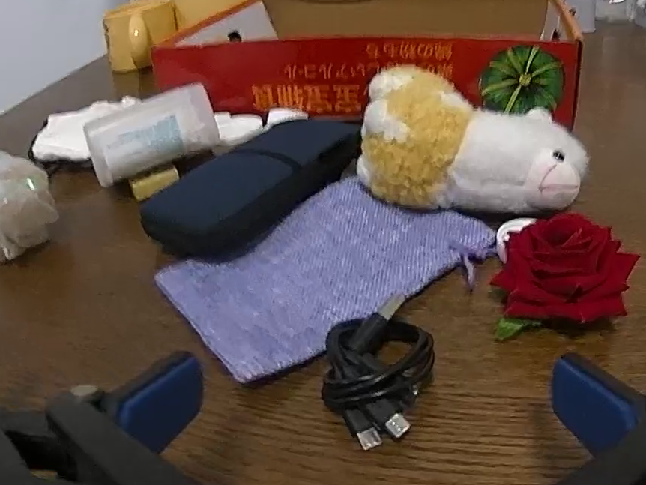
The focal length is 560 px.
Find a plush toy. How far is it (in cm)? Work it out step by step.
Position in the image: (430, 150)
Endpoints: (363, 122), (578, 191)
Span in pixels = sqrt((578 - 363)^2 + (191 - 122)^2) = 226 px
Real span ≈ 11.1 cm
Distance = focal length * real span / span in pixels = 560 * 11.1 / 226 = 27.5 cm
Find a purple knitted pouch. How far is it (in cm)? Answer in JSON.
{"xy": [347, 252], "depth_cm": 26.8}
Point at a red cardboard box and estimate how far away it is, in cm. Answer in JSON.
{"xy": [509, 52], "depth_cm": 35.1}
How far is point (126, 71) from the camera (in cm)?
63.5
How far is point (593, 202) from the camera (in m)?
0.301
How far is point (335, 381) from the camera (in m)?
0.185
